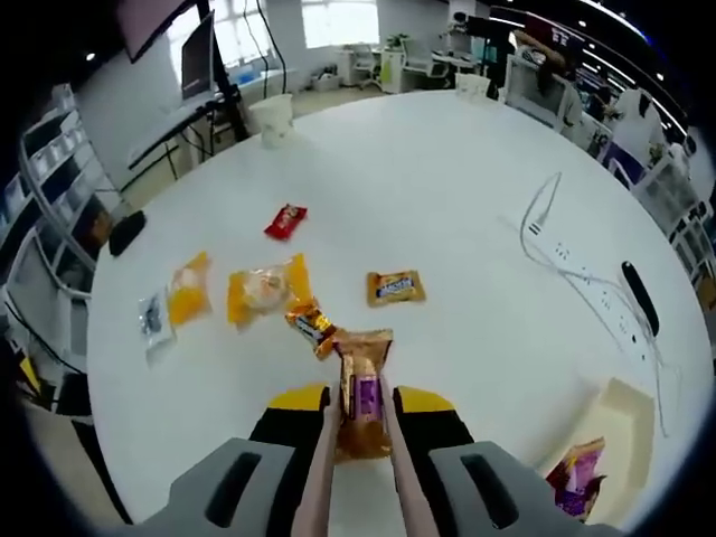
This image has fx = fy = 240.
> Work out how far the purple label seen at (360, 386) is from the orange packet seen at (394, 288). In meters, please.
Just about 0.082 m.
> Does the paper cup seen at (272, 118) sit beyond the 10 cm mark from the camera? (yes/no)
Yes
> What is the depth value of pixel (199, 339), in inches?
Depth: 6.6 in.
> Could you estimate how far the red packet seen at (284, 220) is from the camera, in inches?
Estimated at 8.7 in.
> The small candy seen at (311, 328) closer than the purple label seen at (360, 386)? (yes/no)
No
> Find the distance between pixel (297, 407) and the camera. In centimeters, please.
Close to 8.0 cm.
